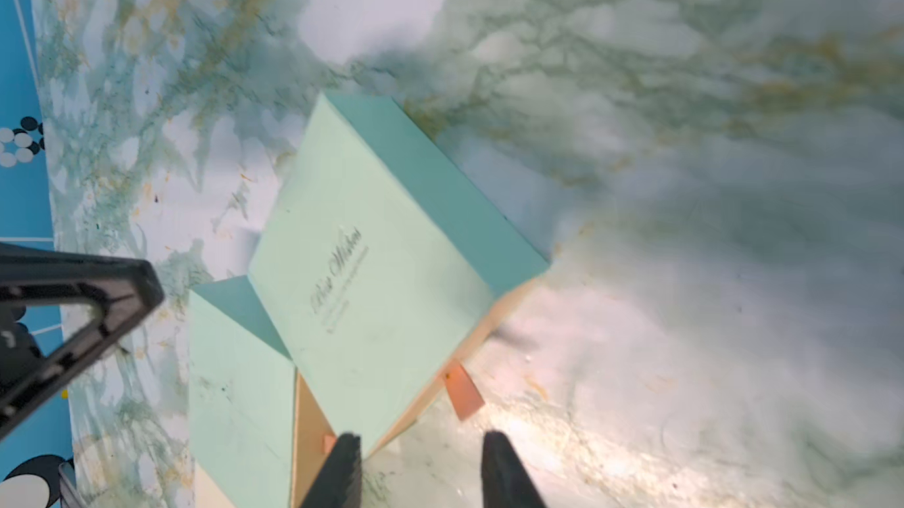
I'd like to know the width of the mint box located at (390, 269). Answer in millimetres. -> About 93 mm.
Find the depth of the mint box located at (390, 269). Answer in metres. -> About 0.137 m.
